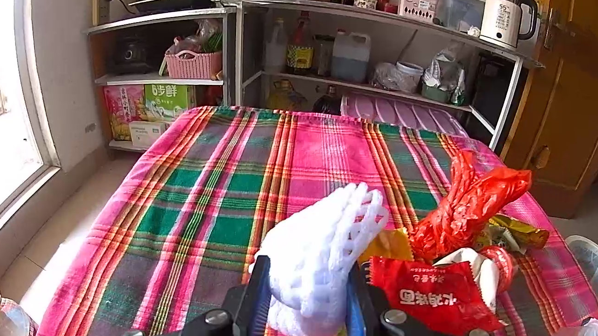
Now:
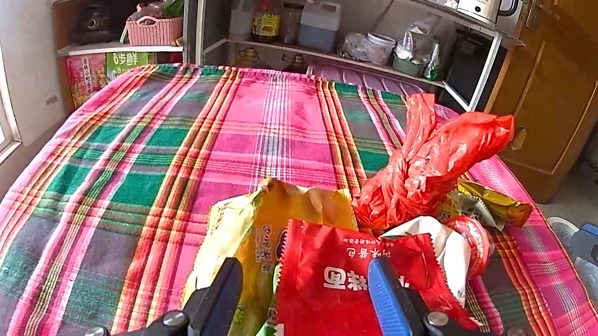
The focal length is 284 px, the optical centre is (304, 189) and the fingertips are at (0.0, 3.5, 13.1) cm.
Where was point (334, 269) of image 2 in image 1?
[406, 291]
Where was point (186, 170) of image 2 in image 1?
[270, 214]
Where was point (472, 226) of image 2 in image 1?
[500, 253]
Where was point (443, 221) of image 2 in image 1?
[478, 250]
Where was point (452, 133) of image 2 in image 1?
[485, 186]
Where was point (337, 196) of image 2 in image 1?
[397, 234]
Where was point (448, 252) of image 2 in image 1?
[482, 274]
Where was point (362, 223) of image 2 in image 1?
[417, 254]
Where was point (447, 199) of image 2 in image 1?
[481, 232]
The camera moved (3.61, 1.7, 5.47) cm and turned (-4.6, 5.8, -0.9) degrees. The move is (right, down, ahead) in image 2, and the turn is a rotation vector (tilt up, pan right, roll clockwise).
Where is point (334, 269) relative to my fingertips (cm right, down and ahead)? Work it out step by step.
Match in image 1: (406, 291)
Lens distortion: too large to triangulate
Depth by eye ~ 13.2 cm
Right of the camera = (x - centre x) * depth / focal length = (334 - 304) * 13.2 / 284 = 1.4 cm
Down from the camera = (y - centre y) * depth / focal length = (269 - 189) * 13.2 / 284 = 3.7 cm
From the fingertips = (right, down, depth) - fingertips = (1.4, 3.7, 13.2) - (0.0, 3.5, 13.1) = (1.4, 0.2, 0.1) cm
Between the fingers? yes
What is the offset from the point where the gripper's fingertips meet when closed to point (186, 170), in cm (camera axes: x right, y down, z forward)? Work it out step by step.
Match in image 1: (270, 214)
Lens distortion: too large to triangulate
Depth by eye ~ 22.1 cm
Right of the camera ~ -9.7 cm
Down from the camera ~ -1.6 cm
From the fingertips = (right, down, depth) - fingertips = (-9.7, -1.6, 22.1) - (0.0, 3.5, 13.1) = (-9.7, -5.1, 9.0) cm
Between the fingers? no
